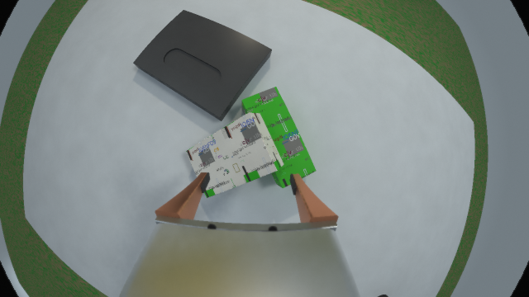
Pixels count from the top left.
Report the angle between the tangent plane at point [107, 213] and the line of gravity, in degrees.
90
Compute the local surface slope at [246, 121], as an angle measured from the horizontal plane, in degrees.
28
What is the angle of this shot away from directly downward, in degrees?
8
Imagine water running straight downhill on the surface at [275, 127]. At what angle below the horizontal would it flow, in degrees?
0
